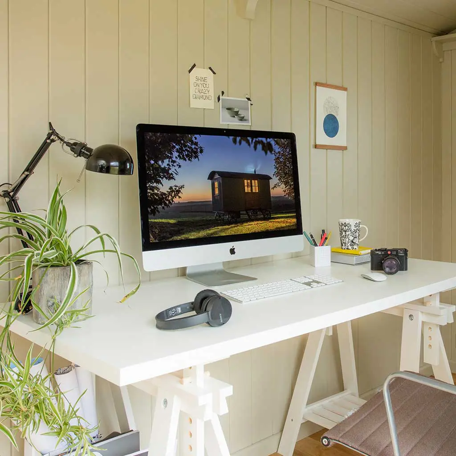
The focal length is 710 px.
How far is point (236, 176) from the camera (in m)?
2.396
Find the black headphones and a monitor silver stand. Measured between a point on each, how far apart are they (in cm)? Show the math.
Black headphones: pixel (202, 308), depth ≈ 184.1 cm
Monitor silver stand: pixel (214, 275), depth ≈ 238.7 cm
Difference across the image ≈ 5.4 cm
Depth difference = 238.7 - 184.1 = 54.6 cm
Total distance = sqrt(difference across the image^2 + depth difference^2) = sqrt(5.4^2 + 54.6^2) = 54.9 cm
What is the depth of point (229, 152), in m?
2.380
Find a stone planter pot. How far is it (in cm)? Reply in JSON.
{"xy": [59, 287], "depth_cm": 186.6}
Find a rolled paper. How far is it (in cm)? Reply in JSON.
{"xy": [88, 398], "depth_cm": 211.2}
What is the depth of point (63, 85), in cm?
222.8
